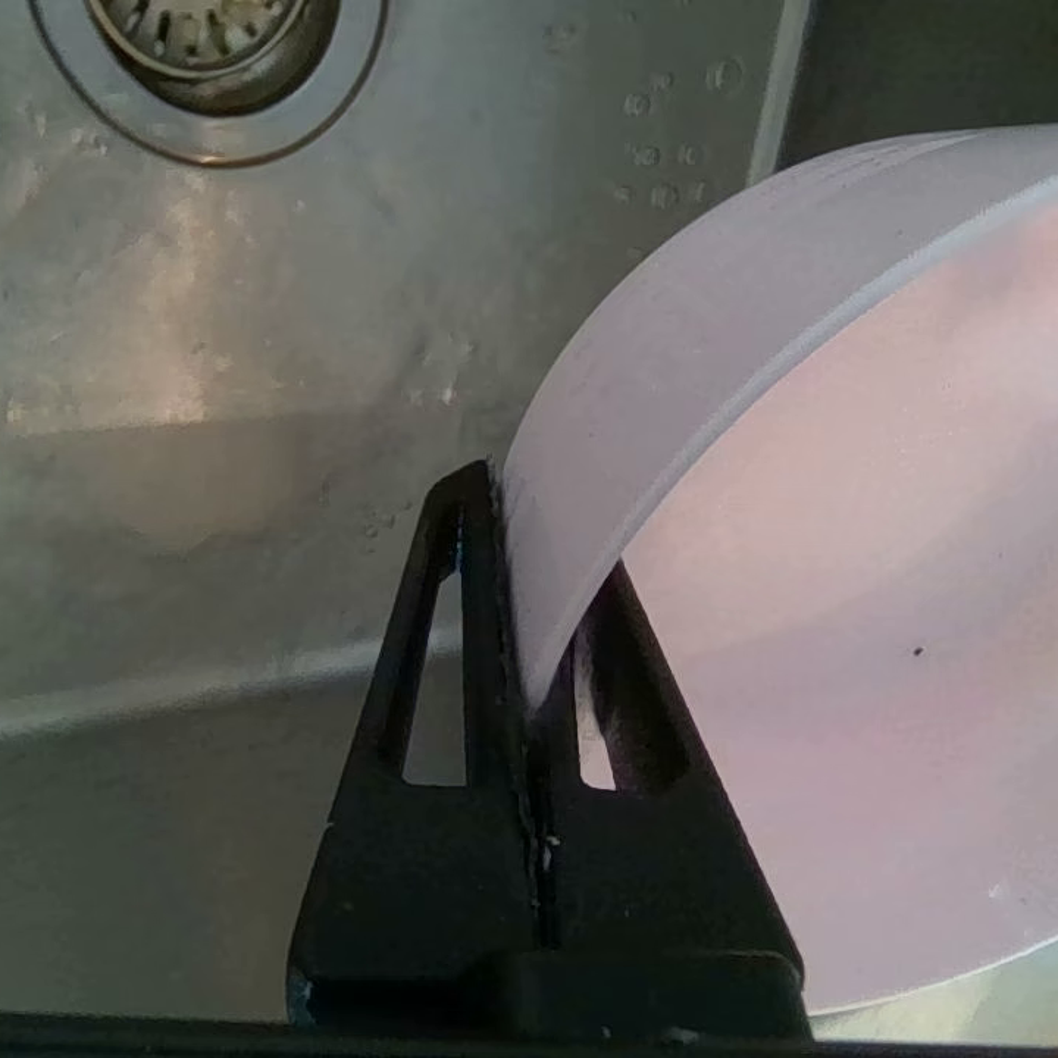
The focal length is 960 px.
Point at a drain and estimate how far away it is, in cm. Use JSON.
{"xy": [221, 78], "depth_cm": 31.4}
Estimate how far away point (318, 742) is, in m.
0.36
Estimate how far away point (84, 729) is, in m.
0.37
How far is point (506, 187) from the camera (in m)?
0.37
